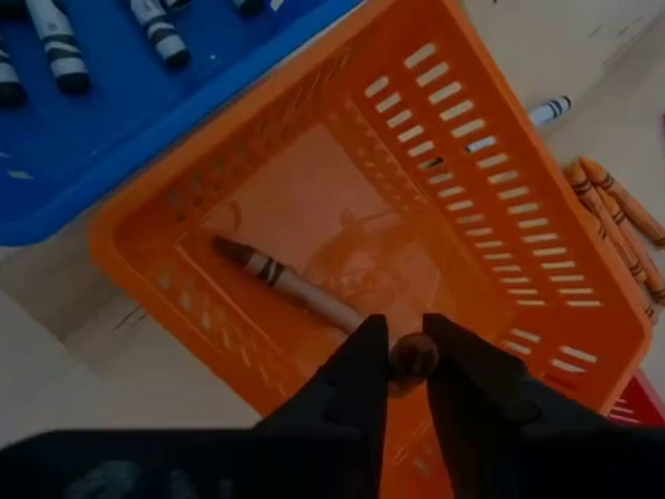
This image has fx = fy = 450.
Operator: To hold on to the orange crayon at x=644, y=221 with a single half-width crop, which side should I cut away, left or right?
Robot: left
Operator: Is a left pan the correct fix for the orange crayon being off-centre?
Robot: no
